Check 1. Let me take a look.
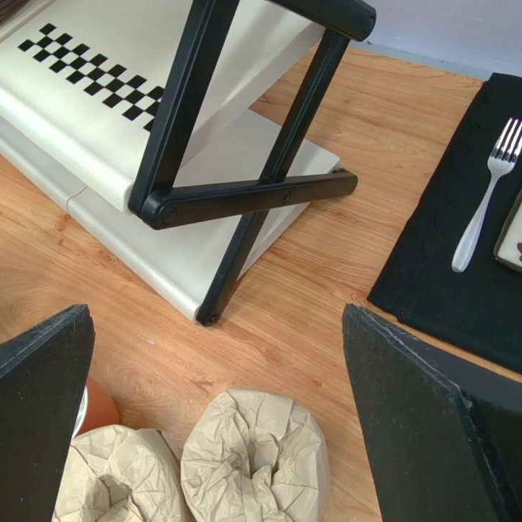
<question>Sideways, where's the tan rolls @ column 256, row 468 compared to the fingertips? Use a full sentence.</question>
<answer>Relative to the jaws, the side-to-side position of the tan rolls @ column 256, row 468 is 2.7 cm right.</answer>
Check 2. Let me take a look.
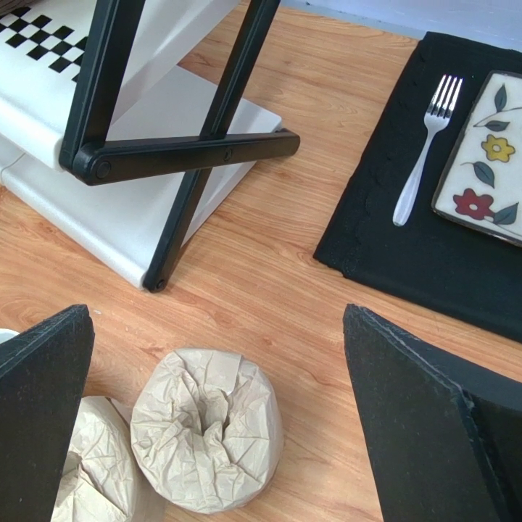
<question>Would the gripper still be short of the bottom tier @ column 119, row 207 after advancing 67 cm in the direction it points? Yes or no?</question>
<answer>no</answer>
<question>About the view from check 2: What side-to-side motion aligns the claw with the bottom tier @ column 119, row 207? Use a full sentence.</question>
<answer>The off-center distance of the bottom tier @ column 119, row 207 from the gripper centerline is 10.5 cm left.</answer>
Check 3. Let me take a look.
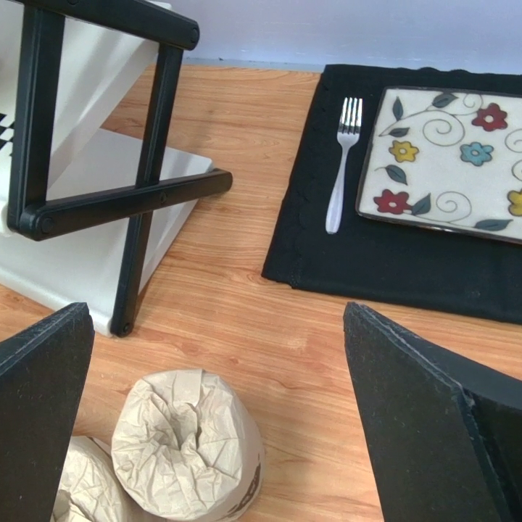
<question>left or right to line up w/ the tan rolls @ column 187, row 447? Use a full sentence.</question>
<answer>The tan rolls @ column 187, row 447 are positioned to the gripper's left.</answer>
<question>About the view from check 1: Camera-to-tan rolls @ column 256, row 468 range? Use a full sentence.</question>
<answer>From where the picture was taken, the tan rolls @ column 256, row 468 are about 32.6 cm away.</answer>
